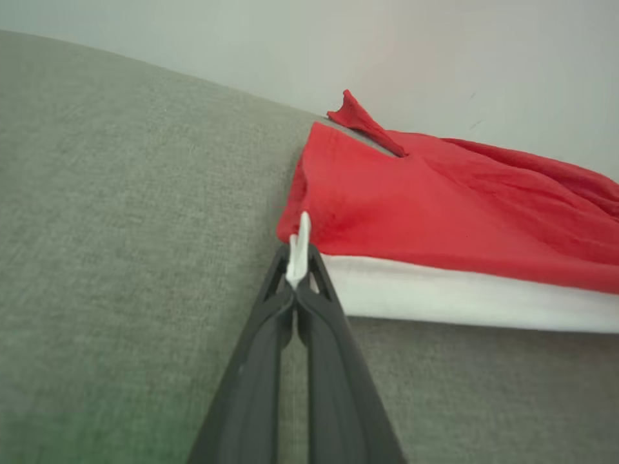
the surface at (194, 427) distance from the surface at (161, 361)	2.1cm.
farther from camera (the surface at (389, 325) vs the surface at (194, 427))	The surface at (389, 325).
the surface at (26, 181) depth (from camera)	11.4cm.
